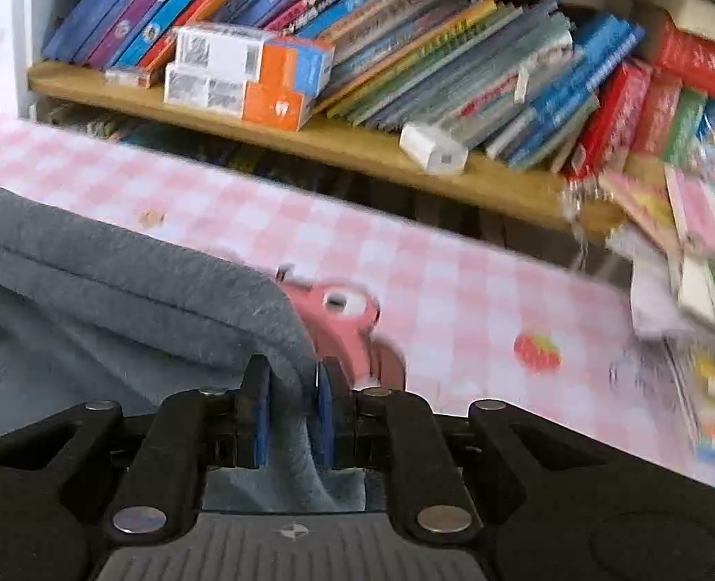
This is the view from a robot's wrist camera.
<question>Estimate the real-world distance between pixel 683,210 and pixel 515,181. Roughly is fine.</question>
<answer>approx. 0.17 metres</answer>
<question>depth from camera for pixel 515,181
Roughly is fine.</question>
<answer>approx. 0.47 metres</answer>
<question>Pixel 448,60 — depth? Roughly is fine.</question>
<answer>approx. 0.45 metres</answer>
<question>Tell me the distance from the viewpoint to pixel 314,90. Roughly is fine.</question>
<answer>approx. 0.43 metres</answer>
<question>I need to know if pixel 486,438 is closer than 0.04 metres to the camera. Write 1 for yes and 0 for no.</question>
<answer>0</answer>
